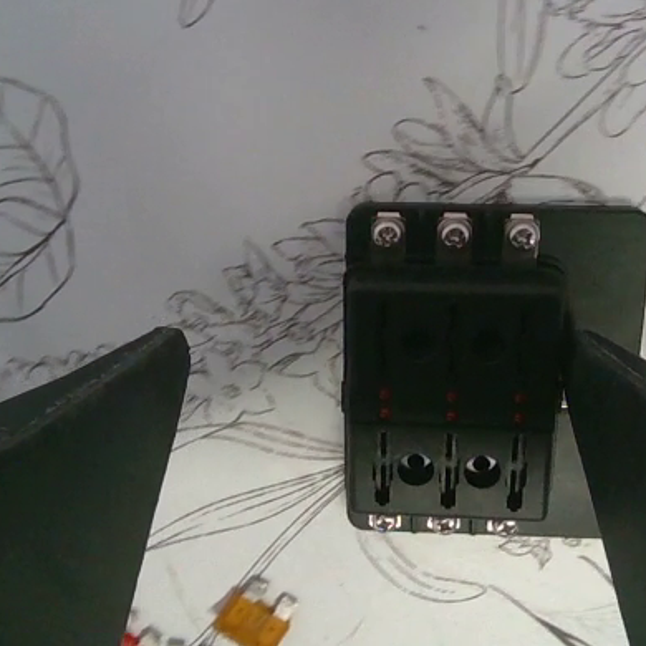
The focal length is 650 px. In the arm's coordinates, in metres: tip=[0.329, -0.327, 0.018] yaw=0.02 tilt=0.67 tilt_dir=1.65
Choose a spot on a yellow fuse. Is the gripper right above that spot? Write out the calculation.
Yellow fuse: at (255, 625)
Spot straight below the gripper: (353, 341)
Gap right in the picture ≈ -0.030 m
Gap up in the picture ≈ -0.088 m
Picture right, in the arm's axes = (cos(yaw), sin(yaw)) = (cos(0.02), sin(0.02)) = (1.000, 0.020)
Picture up, in the arm's axes = (-sin(yaw), cos(yaw)) = (-0.020, 1.000)
Move = gap right * picture right + gap up * picture up = -0.030 * (1.000, 0.020) + (-0.088) * (-0.020, 1.000) = (-0.028, -0.089) m
Goal = tip + move = (0.329, -0.327) + (-0.028, -0.089) = (0.301, -0.416) m
Length of the move = sqrt((-0.028)^2 + (-0.089)^2) = 0.093 m
Lined up (within 0.02 m)? 0.093 >= 0.02, so no
